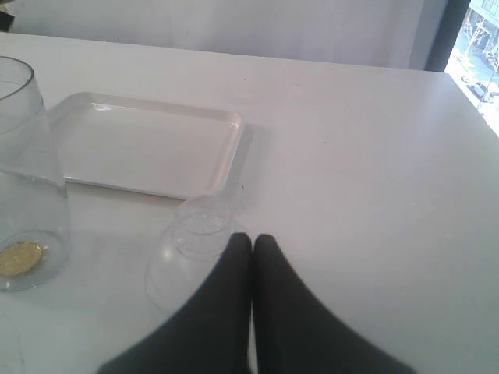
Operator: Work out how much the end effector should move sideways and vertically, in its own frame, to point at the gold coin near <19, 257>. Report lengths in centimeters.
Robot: 16.6 left, 8.4 down
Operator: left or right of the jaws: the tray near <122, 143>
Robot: left
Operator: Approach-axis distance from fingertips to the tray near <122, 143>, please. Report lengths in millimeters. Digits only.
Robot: 345
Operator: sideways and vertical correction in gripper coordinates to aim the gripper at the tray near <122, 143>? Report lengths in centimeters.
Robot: 14.9 left, 5.6 down
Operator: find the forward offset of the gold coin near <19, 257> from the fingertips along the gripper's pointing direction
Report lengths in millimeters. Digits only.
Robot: 144
